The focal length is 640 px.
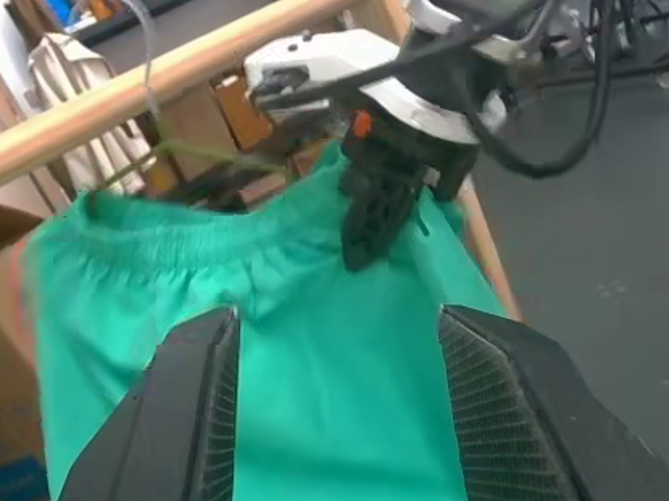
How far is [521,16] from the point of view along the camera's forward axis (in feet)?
0.861

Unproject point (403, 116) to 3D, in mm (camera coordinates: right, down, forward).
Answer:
(31, -62, 298)

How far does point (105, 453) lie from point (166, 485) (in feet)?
0.035

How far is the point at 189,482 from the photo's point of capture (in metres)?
0.063

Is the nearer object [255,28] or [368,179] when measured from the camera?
[368,179]

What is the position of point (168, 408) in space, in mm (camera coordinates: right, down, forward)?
(-19, 18, 72)

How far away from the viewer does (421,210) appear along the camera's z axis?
1.089 feet

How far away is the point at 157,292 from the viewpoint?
33.2 centimetres

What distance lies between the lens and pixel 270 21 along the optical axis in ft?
1.420

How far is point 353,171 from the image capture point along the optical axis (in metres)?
0.320

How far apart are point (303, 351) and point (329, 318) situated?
23 mm

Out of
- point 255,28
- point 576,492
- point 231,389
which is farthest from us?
point 255,28

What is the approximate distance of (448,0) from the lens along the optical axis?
0.282 meters

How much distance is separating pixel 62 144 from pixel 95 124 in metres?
0.026

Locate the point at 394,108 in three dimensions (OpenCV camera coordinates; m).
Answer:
(0.027, -0.065, 0.298)

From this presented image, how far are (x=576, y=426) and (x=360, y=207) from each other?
258mm

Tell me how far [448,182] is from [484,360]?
248mm

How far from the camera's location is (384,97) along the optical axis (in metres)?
0.298

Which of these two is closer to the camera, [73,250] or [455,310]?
[455,310]

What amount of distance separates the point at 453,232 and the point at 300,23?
193 millimetres

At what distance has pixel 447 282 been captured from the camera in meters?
0.331

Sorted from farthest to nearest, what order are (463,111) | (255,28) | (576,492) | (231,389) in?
(255,28) → (463,111) → (231,389) → (576,492)
